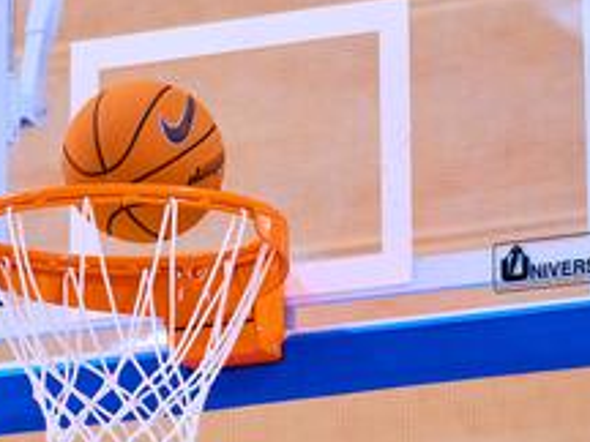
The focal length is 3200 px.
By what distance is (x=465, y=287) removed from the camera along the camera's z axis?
4.73 m

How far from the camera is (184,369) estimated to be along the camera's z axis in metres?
4.80

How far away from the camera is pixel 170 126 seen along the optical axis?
4.75 metres

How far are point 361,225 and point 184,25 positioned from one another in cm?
43

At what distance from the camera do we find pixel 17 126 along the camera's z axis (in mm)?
5042

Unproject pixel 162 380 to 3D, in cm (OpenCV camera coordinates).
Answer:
(-20, 24, 478)

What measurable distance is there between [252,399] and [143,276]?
0.25 metres

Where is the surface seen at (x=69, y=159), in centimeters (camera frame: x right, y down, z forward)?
(-34, -9, 476)

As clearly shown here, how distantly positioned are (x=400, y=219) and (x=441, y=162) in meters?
0.11

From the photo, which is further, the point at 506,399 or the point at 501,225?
the point at 506,399

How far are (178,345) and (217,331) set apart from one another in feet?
0.20

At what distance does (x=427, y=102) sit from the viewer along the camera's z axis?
4.82 meters

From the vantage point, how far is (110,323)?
4821 mm

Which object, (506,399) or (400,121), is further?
(506,399)

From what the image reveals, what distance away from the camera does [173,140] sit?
187 inches

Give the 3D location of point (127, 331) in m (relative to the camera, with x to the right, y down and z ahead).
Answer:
(-0.25, 0.17, 4.82)

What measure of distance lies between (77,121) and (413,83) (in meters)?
0.51

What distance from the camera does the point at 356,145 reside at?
191 inches

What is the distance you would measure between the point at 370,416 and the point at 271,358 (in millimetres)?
2014

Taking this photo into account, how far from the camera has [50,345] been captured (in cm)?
485
